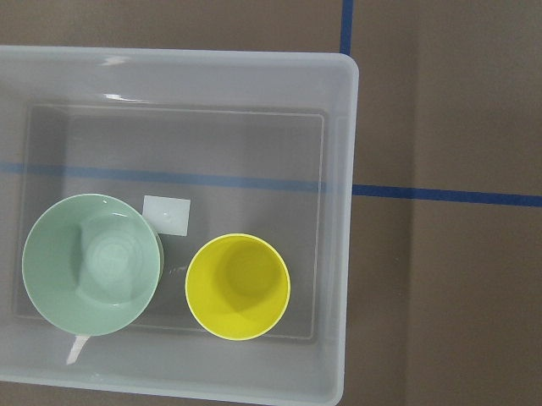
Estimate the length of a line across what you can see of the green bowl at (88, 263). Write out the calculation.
Physical size ≈ 12.1 cm
Edge pixels: (33, 224), (147, 305)
Apparent size = sqrt((147 - 33)^2 + (305 - 224)^2) = 140 px
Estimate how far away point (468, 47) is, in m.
0.36
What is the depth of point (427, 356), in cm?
35.4
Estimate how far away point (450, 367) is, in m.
0.35
